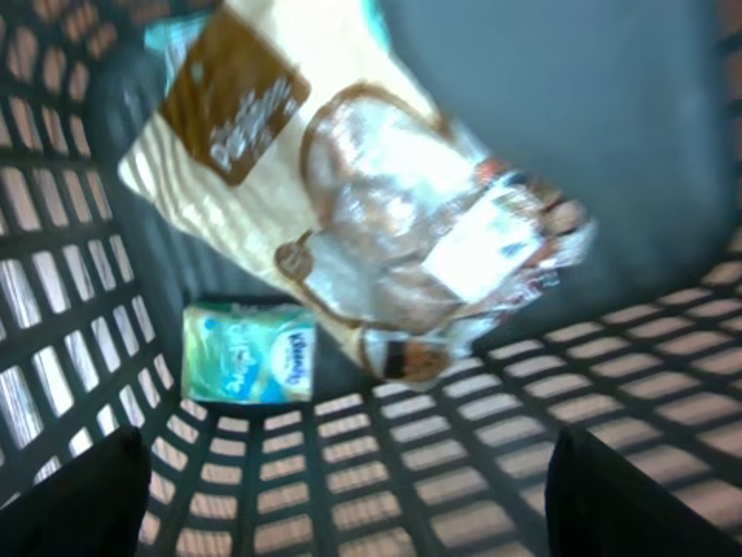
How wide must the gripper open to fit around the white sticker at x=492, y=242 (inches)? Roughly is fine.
2
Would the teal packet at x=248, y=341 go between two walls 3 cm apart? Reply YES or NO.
NO
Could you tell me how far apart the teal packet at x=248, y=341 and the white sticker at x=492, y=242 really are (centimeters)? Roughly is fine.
14
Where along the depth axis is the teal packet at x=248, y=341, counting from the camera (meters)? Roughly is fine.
0.28
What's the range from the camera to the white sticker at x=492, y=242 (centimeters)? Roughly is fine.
27
